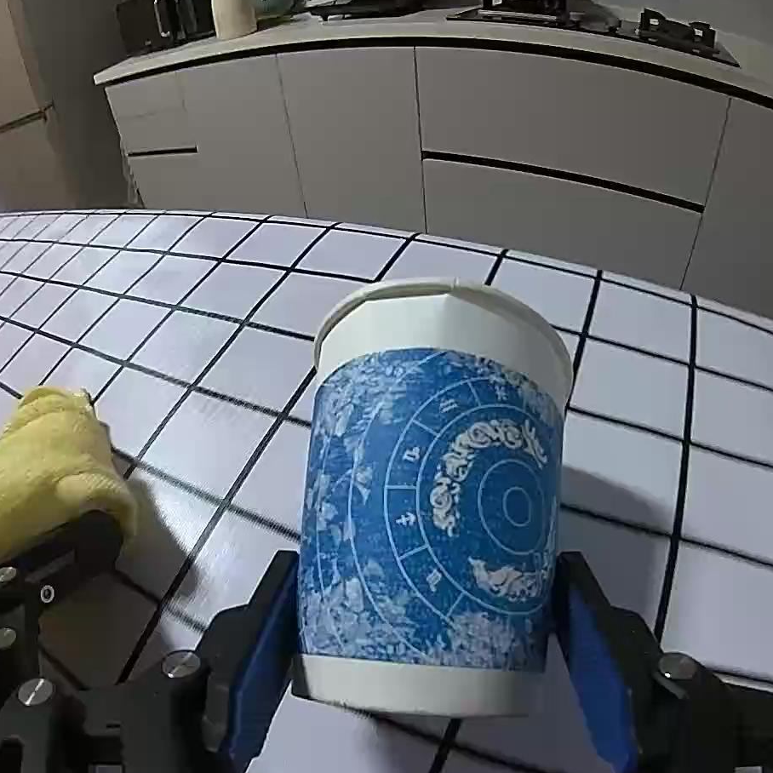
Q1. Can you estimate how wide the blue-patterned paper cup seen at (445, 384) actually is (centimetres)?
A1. 5.2 cm.

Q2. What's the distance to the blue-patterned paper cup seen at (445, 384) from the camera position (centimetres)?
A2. 9.9 cm.

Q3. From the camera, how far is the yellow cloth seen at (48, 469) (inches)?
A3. 4.8 in.

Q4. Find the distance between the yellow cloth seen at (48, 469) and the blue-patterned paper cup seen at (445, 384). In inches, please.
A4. 4.6 in.

